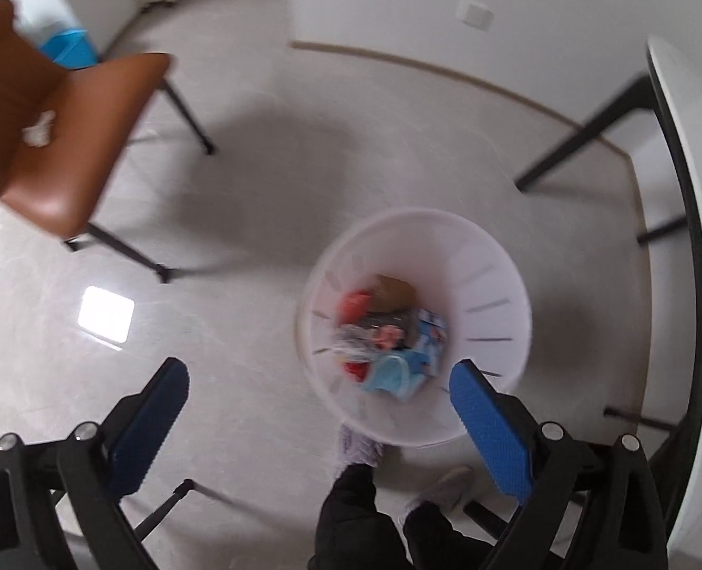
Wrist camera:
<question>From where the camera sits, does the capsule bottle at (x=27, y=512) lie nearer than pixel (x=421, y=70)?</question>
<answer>There isn't a capsule bottle in this view.</answer>
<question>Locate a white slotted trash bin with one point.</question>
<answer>(x=493, y=271)</answer>
